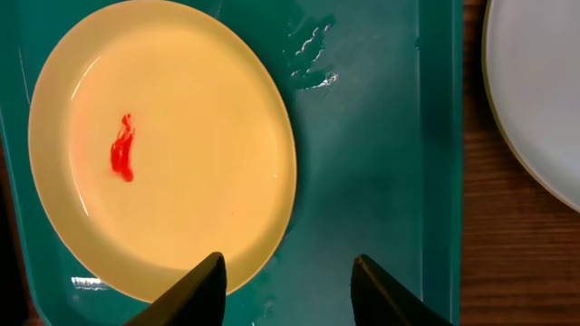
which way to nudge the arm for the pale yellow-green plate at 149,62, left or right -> Easy: left.
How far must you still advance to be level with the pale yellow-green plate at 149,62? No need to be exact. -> Approx. 13 centimeters.
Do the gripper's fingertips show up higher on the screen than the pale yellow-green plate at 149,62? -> No.
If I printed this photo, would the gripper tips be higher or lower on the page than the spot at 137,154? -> In the photo, the gripper tips appear lower than the spot at 137,154.
